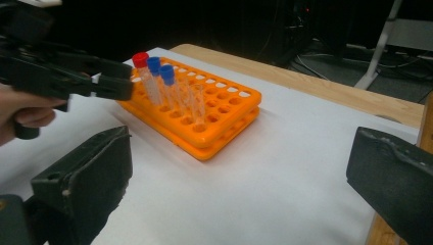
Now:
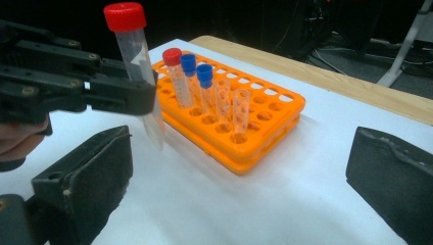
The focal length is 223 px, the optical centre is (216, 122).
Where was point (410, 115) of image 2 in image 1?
[359, 108]
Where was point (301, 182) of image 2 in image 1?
[257, 165]
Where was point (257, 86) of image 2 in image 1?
[221, 85]
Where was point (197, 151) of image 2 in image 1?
[168, 144]
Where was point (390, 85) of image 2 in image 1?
[367, 87]
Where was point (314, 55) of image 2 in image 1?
[296, 61]
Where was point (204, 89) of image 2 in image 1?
[168, 86]
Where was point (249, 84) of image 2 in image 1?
[214, 83]
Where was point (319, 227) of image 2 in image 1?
[268, 200]
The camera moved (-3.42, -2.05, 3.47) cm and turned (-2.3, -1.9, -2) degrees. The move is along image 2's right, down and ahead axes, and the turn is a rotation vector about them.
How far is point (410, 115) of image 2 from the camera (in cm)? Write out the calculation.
Match in image 1: (359, 108)
Lens distortion: small
Without the rotation = (359, 108) rotated by (2.3, 1.9, 2) degrees = (371, 104)
Parallax in x = 371 - 410 = -39 px
Pixels from centre = 371 - 216 = 155 px
Depth = (focal length · move right - pixels from centre · move ahead) / parallax = (223 · (-3.42) - 155 · 3.47) / (-39) = (-762.66 - 537.85) / (-39) = -1300.51 / (-39) = 33.3 cm
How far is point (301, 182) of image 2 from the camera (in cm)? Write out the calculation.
Match in image 1: (257, 165)
Lens distortion: small
Without the rotation = (257, 165) rotated by (2.3, 1.9, 2) degrees = (263, 158)
Parallax in x = 263 - 301 = -38 px
Pixels from centre = 263 - 216 = 47 px
Depth = (focal length · move right - pixels from centre · move ahead) / parallax = (223 · (-3.42) - 47 · 3.47) / (-38) = (-762.66 - 163.09) / (-38) = -925.75 / (-38) = 24.4 cm
